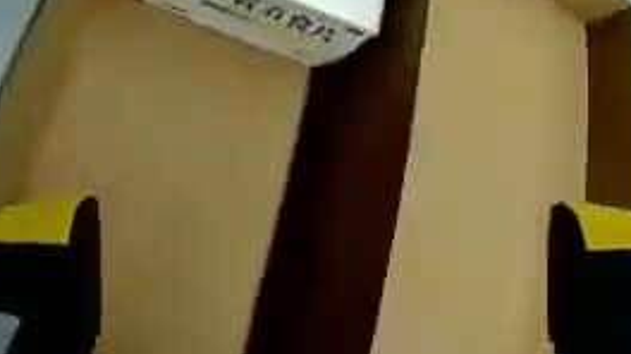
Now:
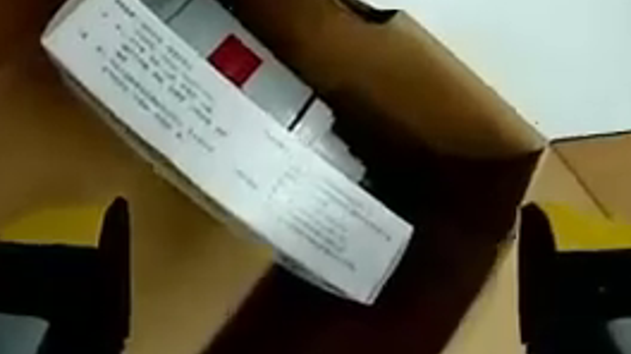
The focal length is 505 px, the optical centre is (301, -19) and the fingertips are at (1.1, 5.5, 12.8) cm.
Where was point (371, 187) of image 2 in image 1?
out of view
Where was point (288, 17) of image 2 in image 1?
out of view
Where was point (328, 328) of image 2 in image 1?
[360, 74]
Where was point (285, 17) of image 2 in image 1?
out of view
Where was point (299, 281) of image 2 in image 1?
[332, 64]
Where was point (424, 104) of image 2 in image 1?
out of view
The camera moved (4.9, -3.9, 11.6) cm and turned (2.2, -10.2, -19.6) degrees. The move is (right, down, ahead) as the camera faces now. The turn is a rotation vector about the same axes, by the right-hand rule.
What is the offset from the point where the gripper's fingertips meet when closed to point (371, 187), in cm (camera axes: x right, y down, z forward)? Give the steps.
In image 1: out of view, so can't triangulate
Estimated depth ≈ 17.8 cm
Right of the camera ≈ 2.7 cm
Down from the camera ≈ 7.8 cm
From the fingertips = (right, down, depth) - fingertips = (2.7, 7.8, 17.8) - (1.1, 5.5, 12.8) = (1.6, 2.3, 5.0) cm
Is that point where the fingertips would close? no
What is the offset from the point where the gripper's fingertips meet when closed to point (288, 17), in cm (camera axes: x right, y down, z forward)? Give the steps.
In image 1: out of view, so can't triangulate
Estimated depth ≈ 15.6 cm
Right of the camera = (x - centre x) * depth / focal length = (288 - 301) * 15.6 / 505 = -0.4 cm
Down from the camera = (y - centre y) * depth / focal length = (17 - (-19)) * 15.6 / 505 = 1.1 cm
From the fingertips = (right, down, depth) - fingertips = (-0.4, 1.1, 15.6) - (1.1, 5.5, 12.8) = (-1.5, -4.4, 2.8) cm
Is that point where the fingertips would close? no
